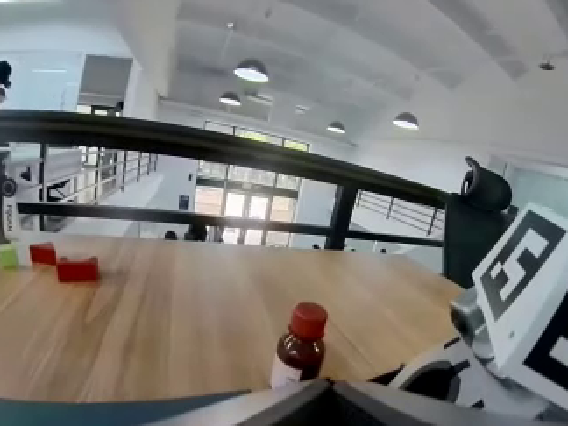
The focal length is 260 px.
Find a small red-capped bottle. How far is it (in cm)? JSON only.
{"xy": [304, 344], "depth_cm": 21.9}
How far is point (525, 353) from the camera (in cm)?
8.3
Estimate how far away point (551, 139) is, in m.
3.41
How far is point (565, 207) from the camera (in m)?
4.19
